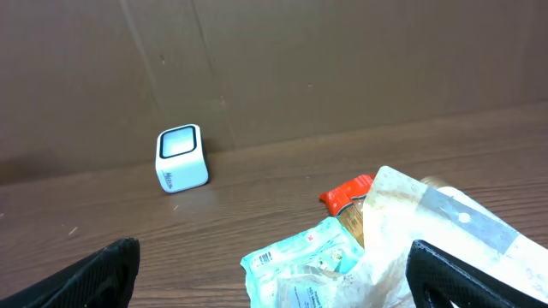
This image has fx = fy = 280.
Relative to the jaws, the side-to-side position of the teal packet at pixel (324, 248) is 55 millimetres to the right.
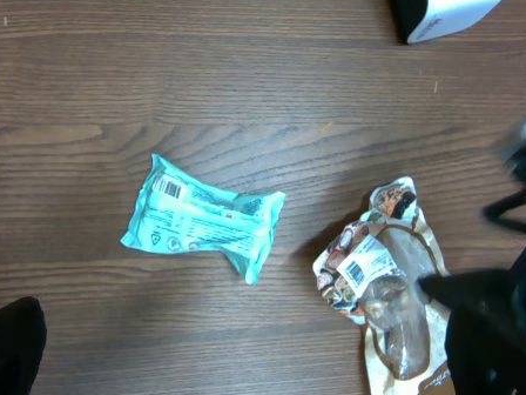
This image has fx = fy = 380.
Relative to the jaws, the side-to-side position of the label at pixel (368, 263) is 107 millimetres to the right.
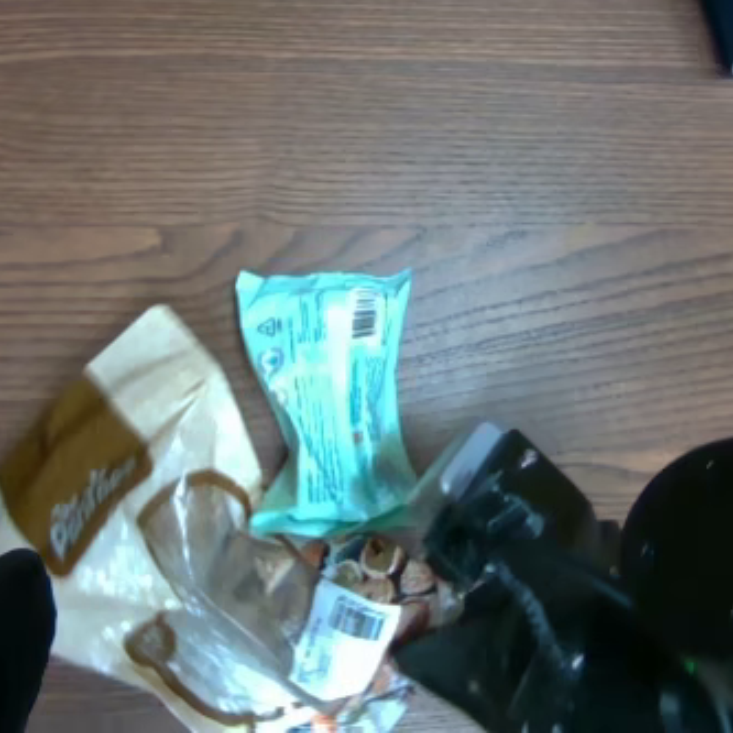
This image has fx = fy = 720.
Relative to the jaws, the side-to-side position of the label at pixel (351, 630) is 29 millimetres to the left.
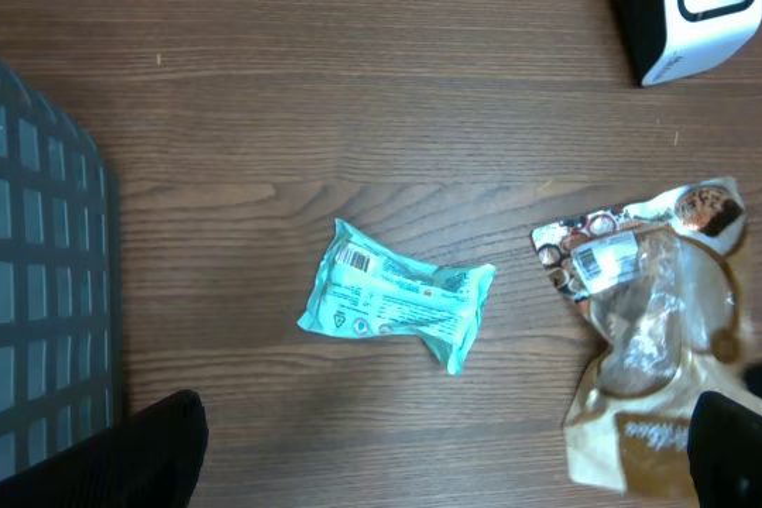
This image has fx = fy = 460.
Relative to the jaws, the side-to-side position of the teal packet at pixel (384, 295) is 40 millimetres to the left.
